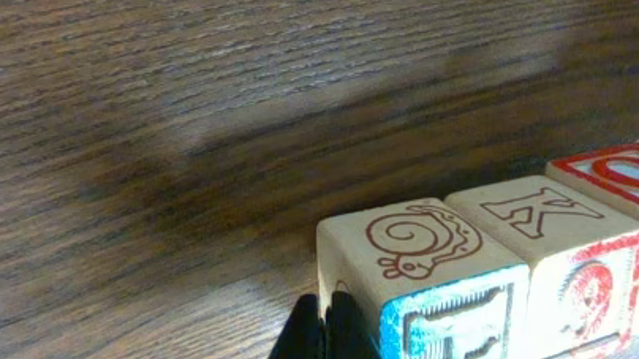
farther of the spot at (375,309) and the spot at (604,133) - The spot at (604,133).
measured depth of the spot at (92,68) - 8.1 centimetres.
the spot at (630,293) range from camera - 10.7 centimetres.
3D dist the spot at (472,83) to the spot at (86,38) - 8.1 centimetres.
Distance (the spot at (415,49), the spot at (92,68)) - 6.3 centimetres.
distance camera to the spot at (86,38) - 7.9 centimetres.
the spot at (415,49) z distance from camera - 10.7 centimetres.
